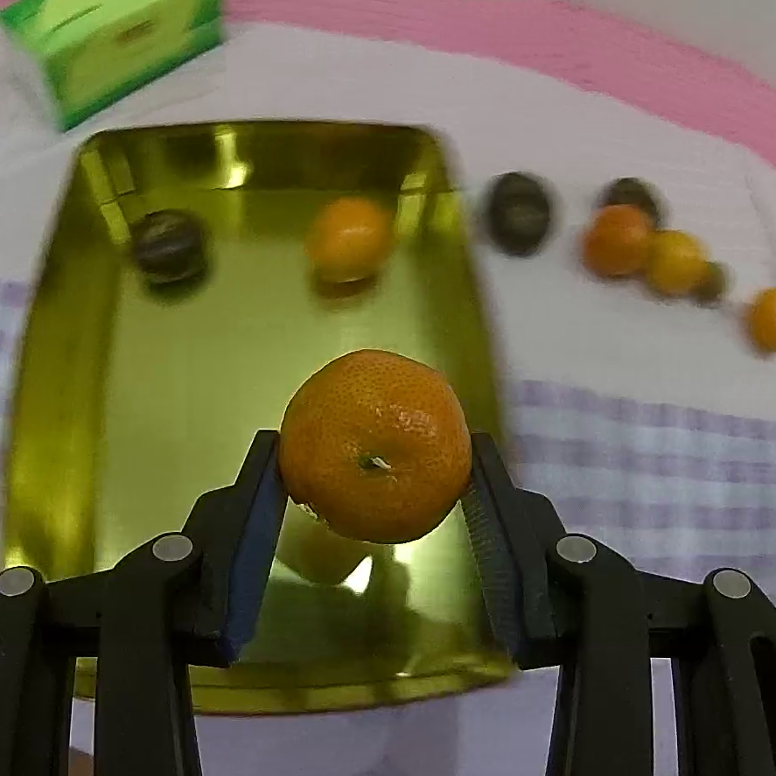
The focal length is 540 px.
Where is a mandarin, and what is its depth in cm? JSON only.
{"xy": [374, 446], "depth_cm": 9.9}
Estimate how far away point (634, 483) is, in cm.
22.2
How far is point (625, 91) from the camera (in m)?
0.376
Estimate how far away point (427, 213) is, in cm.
26.6
